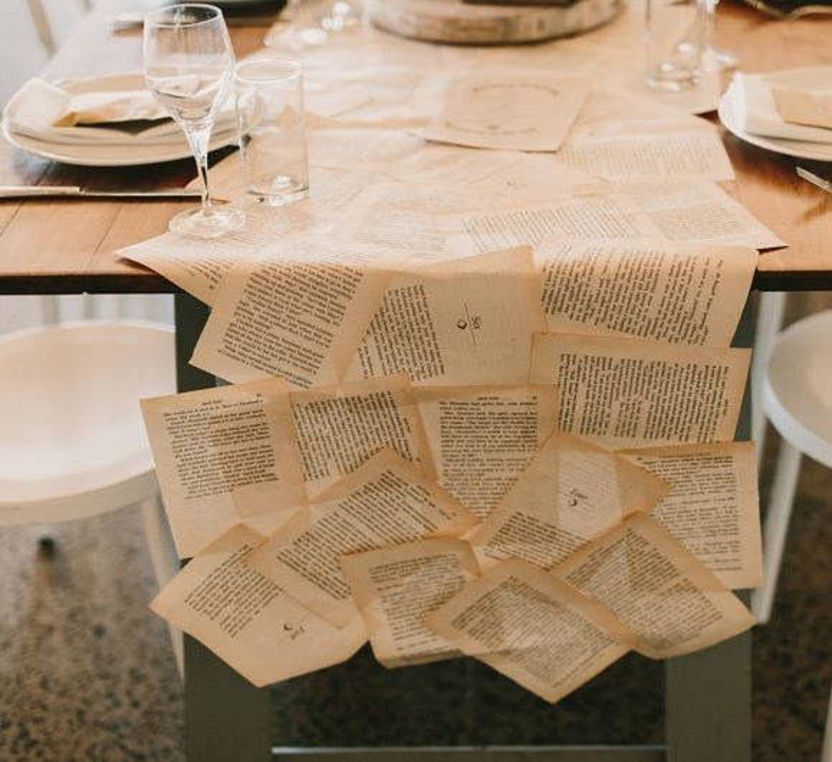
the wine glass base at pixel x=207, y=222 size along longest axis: 0.07m
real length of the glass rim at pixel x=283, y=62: 0.06m
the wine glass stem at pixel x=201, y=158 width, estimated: 0.01m
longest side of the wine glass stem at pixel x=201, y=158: 0.08m
